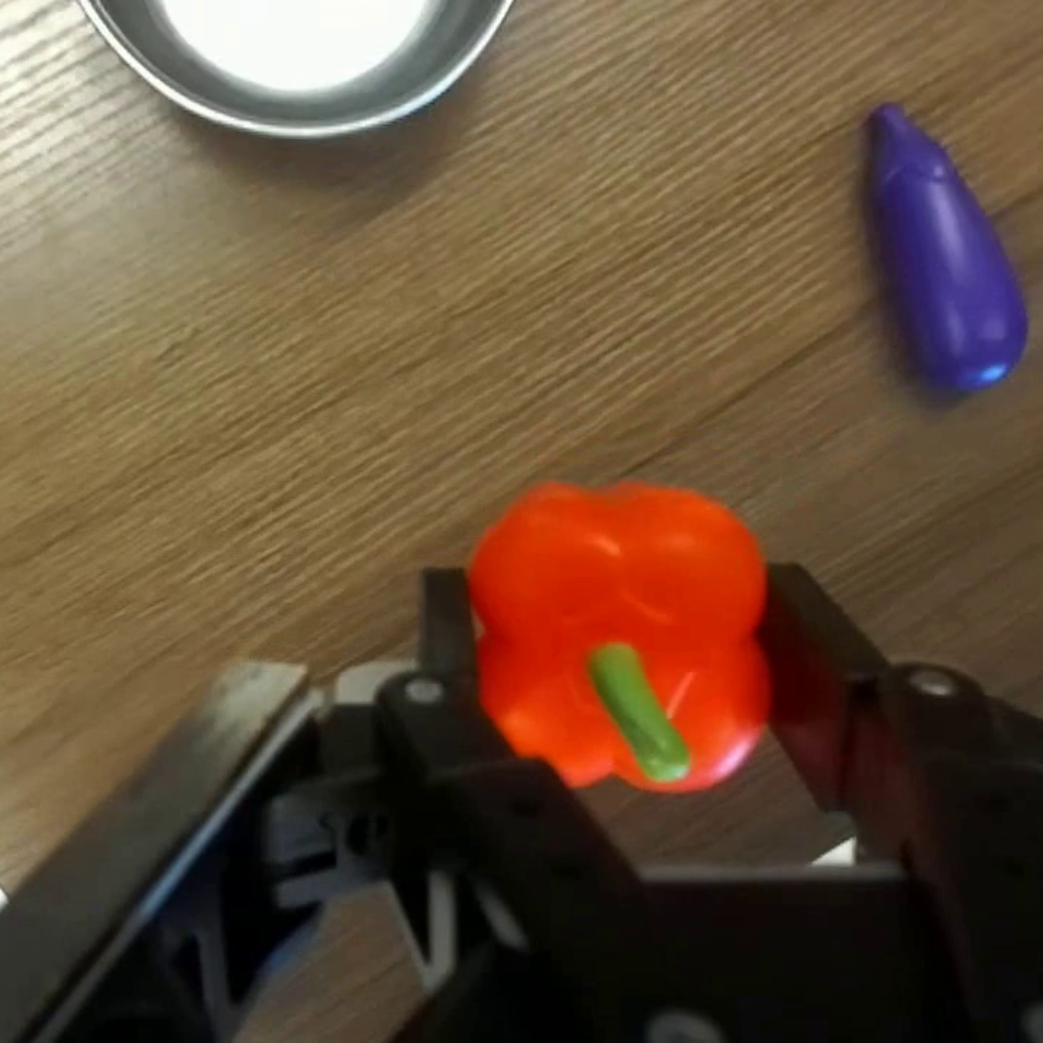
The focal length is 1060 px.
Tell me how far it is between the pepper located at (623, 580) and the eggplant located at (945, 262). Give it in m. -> 0.215 m
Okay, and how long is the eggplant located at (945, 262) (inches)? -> 3.5 in
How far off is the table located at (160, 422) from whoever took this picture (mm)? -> 319 mm
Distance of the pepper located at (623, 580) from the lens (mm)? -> 155 mm
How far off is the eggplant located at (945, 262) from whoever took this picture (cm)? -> 31.1 cm
